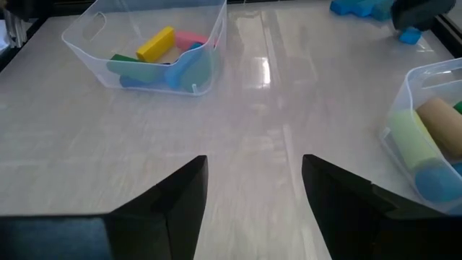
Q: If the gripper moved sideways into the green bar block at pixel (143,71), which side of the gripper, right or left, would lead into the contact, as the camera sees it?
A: left
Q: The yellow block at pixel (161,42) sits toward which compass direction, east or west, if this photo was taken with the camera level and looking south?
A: east
